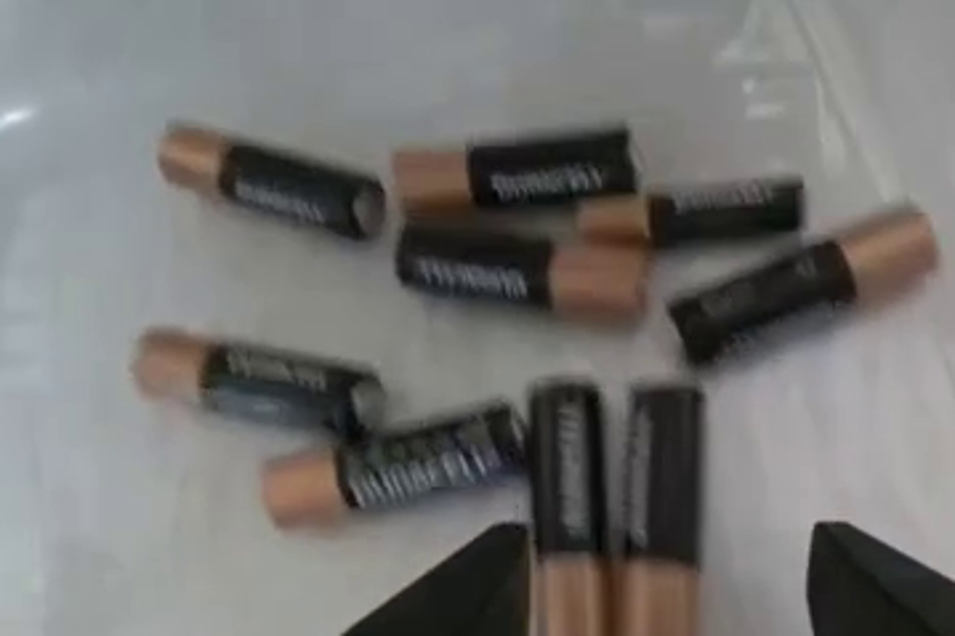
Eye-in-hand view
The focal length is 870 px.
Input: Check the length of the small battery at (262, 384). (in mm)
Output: I'd say 51 mm.
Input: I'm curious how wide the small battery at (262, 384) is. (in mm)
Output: The small battery at (262, 384): about 14 mm.
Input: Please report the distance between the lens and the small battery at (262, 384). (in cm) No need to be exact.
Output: Close to 16 cm.
